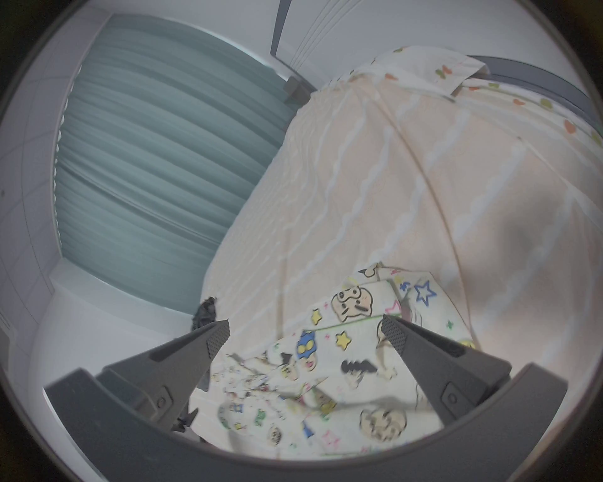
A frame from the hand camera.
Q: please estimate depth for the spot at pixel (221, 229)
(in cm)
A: Approximately 163.5 cm
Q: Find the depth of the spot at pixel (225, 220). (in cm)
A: Approximately 159.2 cm
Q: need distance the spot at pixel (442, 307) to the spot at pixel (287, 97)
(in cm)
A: Approximately 152.1 cm
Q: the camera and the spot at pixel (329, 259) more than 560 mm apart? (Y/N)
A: N
